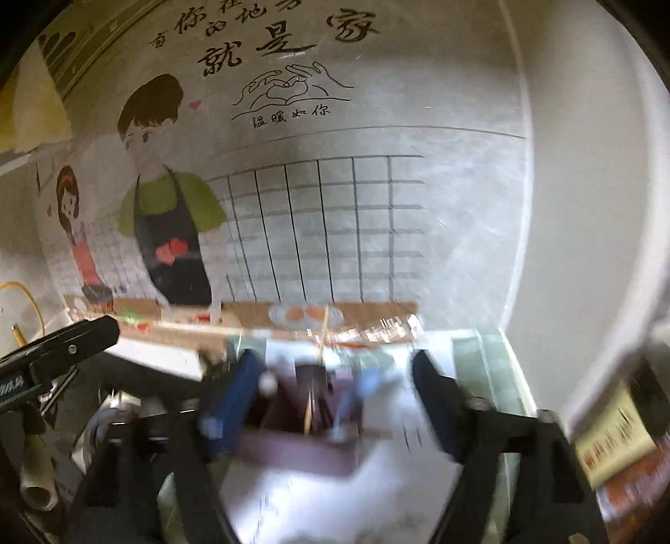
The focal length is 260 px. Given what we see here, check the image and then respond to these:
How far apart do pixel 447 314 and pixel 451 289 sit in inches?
1.64

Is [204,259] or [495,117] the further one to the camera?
[204,259]

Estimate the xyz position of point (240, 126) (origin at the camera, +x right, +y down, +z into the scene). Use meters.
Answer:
(-0.115, -0.195, 0.260)

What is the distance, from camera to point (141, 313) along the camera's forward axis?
1.536ft

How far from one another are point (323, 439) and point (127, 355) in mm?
549

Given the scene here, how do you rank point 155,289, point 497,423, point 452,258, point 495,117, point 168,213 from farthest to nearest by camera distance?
point 155,289
point 168,213
point 452,258
point 495,117
point 497,423

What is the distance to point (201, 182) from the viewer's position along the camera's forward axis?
304 millimetres

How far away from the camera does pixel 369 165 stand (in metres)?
0.268

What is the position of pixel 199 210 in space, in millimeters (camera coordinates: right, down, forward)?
(-194, -107, 325)

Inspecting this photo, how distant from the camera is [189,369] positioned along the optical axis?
1.373 feet

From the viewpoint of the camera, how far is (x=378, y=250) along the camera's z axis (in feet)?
1.047

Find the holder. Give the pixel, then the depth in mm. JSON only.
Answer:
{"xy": [293, 448], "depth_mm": 204}

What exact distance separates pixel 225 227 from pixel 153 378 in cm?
33.5

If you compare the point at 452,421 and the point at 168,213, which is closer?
the point at 452,421

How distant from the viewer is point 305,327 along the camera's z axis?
397mm

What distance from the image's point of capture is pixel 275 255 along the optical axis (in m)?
0.344

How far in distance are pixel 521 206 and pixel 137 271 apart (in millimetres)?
656

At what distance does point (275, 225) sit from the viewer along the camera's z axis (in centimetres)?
32.2
